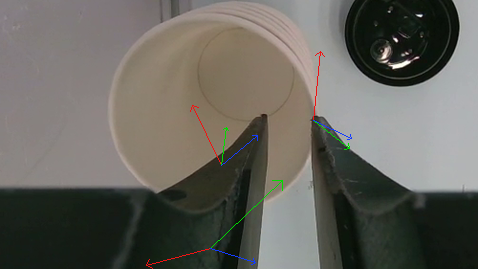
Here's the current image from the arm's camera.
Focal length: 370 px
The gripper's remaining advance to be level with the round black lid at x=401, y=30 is 15 centimeters.
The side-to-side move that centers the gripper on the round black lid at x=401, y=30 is 9 centimeters right.
